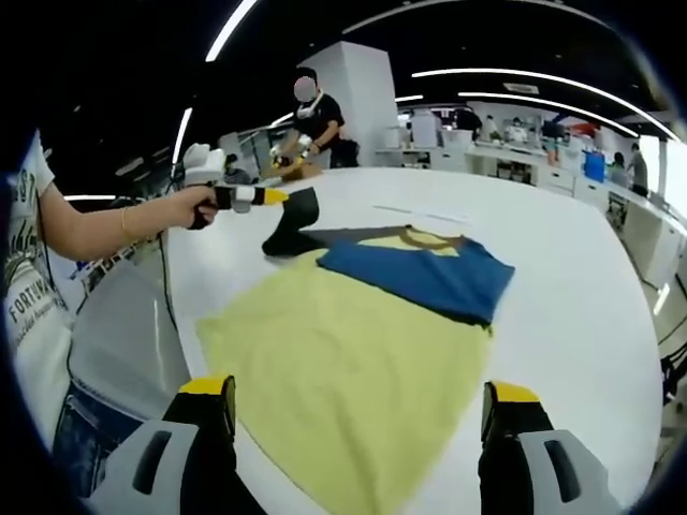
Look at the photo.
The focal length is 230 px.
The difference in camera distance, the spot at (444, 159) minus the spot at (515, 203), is 1.516 m.
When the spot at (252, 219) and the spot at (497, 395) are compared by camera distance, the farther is the spot at (252, 219).
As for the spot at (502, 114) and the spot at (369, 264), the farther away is the spot at (502, 114).
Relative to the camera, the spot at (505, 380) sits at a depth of 0.166 m.
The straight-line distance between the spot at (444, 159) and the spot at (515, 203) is 1.878 m.
